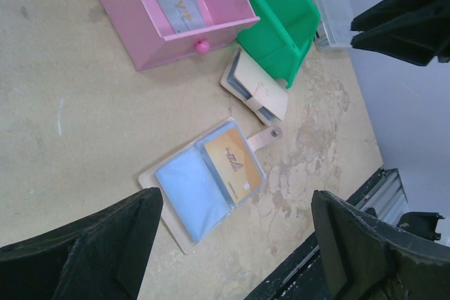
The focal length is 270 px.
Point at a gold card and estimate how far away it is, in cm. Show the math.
Position in the image: (228, 151)
Endpoints: (219, 135), (250, 192)
Apparent size = sqrt((250 - 219)**2 + (192 - 135)**2) = 65 px
Physical size ~ 8.5 cm
Distance from the camera = focal length * physical size / apparent size = 270 * 8.5 / 65 = 35.3 cm
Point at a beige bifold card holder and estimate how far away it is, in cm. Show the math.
Position in the image: (247, 81)
Endpoints: (229, 64), (284, 117)
Apparent size = sqrt((284 - 229)**2 + (117 - 64)**2) = 76 px
Physical size ~ 11.1 cm
Distance from the camera = focal length * physical size / apparent size = 270 * 11.1 / 76 = 39.4 cm
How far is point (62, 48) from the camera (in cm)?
26.1
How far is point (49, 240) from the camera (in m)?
0.078
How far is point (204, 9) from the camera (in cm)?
38.1
